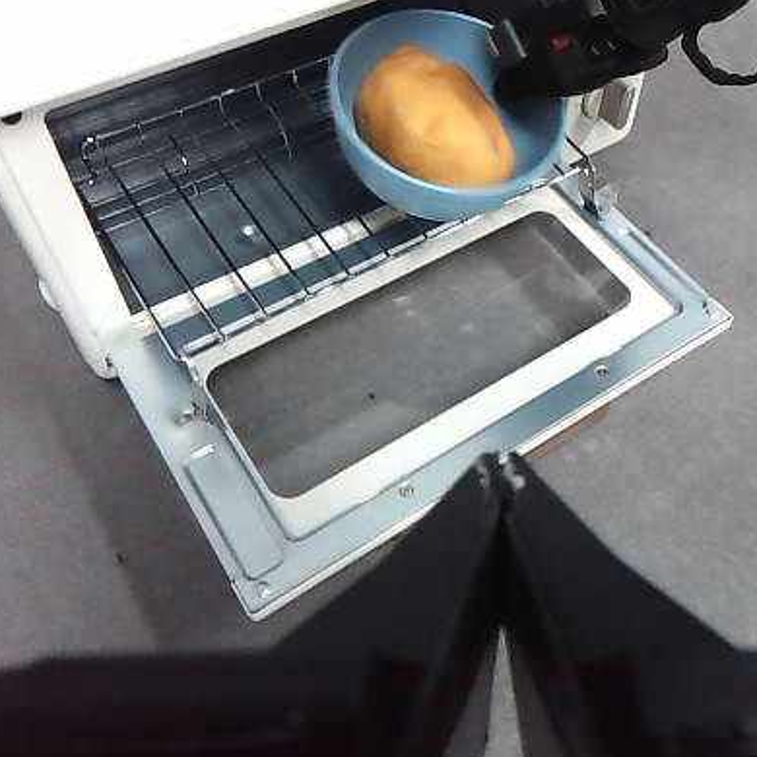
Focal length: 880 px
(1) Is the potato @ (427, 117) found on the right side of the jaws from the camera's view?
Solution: No.
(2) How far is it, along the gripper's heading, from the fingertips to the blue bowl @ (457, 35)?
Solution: 39.0 centimeters.
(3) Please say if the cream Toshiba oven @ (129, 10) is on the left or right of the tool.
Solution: Left.
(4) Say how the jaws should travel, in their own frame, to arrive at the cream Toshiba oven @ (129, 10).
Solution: Left by 15.0 centimeters, up by 5.7 centimeters and forward by 27.0 centimeters.
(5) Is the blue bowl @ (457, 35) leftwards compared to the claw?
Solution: Yes.
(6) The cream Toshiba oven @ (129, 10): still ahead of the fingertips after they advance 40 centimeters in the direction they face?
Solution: No.
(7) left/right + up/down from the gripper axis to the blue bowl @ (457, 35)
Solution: Left by 2.4 centimeters and up by 4.0 centimeters.
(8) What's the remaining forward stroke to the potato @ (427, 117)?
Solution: 34.5 centimeters.
